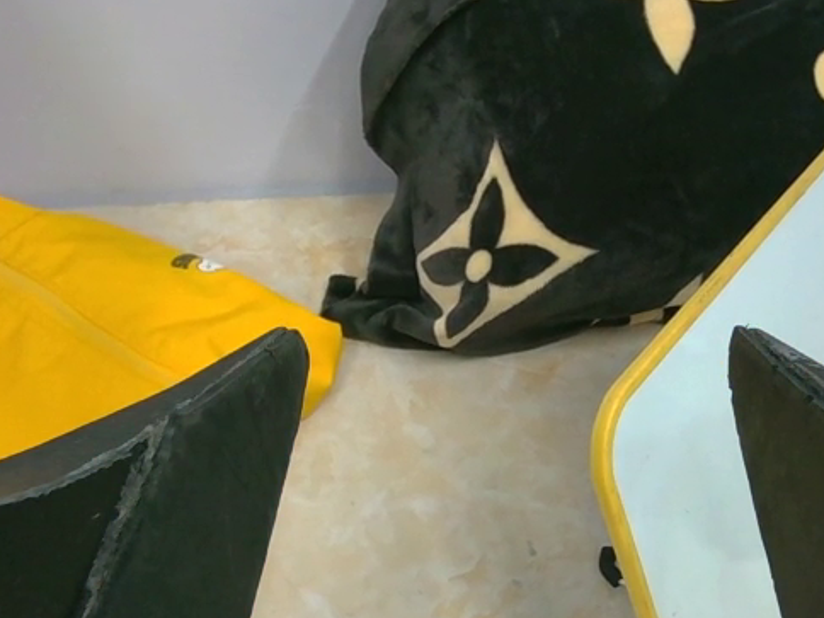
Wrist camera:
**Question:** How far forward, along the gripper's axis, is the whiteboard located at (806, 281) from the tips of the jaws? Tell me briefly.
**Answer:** 15.1 cm ahead.

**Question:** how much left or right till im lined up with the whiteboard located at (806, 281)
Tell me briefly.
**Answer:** About 15.0 cm right, I think.

